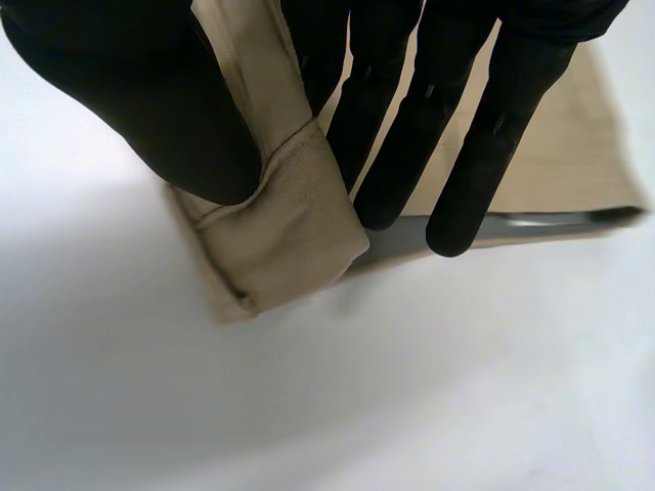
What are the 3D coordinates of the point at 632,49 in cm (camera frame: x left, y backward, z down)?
(-30.3, -39.1, -18.9)

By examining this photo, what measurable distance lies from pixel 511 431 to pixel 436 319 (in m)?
0.090

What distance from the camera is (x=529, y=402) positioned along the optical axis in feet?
0.896

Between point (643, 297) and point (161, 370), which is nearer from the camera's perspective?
point (161, 370)

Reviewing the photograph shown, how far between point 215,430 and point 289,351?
59 millimetres

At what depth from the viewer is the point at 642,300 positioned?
311mm

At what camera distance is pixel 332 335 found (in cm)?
24.9

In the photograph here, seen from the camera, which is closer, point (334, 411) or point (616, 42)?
point (334, 411)

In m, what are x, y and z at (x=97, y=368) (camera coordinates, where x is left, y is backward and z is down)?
(0.123, -0.217, 0.069)

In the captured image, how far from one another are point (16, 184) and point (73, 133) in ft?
0.137

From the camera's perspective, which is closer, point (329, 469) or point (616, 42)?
point (329, 469)

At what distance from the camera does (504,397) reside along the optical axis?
270 mm

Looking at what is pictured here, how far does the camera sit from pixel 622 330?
301 millimetres

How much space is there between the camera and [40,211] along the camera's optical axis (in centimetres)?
22.3

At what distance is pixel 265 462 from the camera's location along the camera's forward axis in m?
0.228

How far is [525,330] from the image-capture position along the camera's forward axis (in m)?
0.282

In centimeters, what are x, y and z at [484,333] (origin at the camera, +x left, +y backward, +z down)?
(-10.9, -27.4, 6.3)

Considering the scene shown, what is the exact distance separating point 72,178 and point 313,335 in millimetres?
167

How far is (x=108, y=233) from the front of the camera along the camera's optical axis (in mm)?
229

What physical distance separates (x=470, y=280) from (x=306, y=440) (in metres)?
0.149

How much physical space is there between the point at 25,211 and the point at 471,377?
28.8 centimetres
